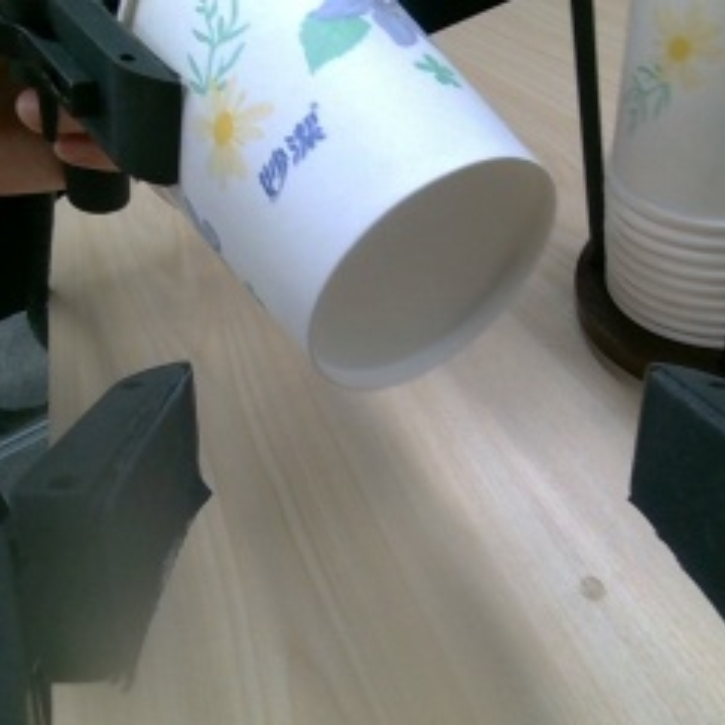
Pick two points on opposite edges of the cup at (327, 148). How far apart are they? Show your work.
Physical span ≈ 5.3 cm
Edge pixels: (215, 246), (438, 52)
Span in pixels = √((438 − 215)² + (246 − 52)²) = 296 px
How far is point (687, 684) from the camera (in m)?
0.151
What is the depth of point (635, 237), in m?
0.196
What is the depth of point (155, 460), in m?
0.077
